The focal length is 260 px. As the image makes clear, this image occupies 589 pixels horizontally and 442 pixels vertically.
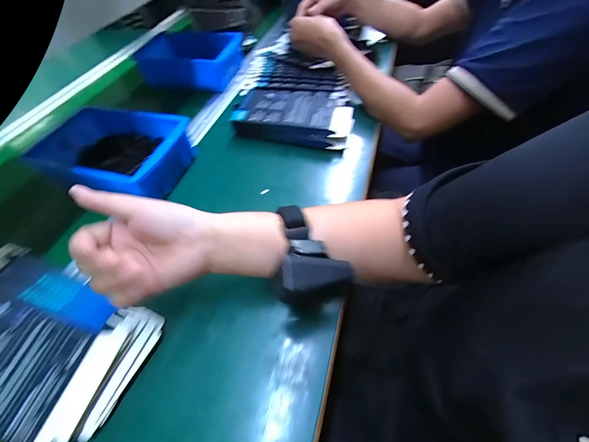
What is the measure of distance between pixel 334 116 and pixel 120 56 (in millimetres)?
590

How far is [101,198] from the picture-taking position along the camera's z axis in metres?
0.219

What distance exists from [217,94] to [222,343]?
19.41 inches

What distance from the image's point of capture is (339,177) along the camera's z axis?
16.20 inches

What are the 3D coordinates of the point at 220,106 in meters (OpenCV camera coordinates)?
(-0.162, -0.251, 0.562)

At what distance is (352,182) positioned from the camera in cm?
39.6

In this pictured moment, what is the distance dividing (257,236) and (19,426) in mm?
258

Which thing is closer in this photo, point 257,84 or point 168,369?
point 168,369

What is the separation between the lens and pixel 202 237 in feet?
0.722

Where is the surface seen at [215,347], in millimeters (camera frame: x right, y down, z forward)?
(-83, 133, 270)

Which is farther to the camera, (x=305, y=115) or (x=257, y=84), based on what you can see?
(x=257, y=84)

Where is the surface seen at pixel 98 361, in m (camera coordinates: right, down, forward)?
(-0.182, 0.131, 0.239)

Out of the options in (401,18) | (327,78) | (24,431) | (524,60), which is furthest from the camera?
(401,18)

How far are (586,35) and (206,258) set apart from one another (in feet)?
1.618

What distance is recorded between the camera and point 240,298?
28.8cm

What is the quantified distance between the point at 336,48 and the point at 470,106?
0.825 feet

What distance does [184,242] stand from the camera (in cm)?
21.9

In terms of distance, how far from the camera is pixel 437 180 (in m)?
0.240

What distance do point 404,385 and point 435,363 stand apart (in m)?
0.087

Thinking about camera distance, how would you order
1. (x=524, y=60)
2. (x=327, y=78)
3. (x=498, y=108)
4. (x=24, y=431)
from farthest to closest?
(x=327, y=78)
(x=498, y=108)
(x=524, y=60)
(x=24, y=431)

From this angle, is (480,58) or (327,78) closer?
(480,58)

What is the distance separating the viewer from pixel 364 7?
586 millimetres

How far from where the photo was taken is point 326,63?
507 millimetres
